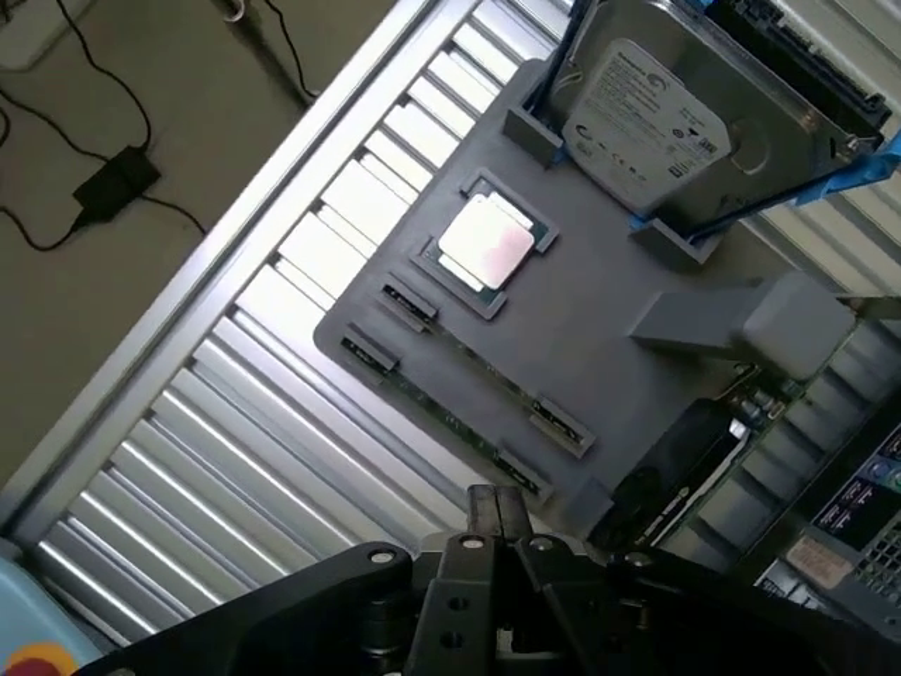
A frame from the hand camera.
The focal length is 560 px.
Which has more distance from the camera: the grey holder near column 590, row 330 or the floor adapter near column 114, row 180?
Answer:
The floor adapter.
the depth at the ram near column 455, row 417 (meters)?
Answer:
0.320 m.
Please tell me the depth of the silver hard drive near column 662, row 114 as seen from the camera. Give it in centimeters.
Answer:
21.4 cm.
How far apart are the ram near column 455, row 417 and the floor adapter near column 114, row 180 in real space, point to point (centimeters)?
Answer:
116.1 cm.
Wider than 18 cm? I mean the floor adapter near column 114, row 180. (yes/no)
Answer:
No.
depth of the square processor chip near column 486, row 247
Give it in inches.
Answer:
11.9 in.
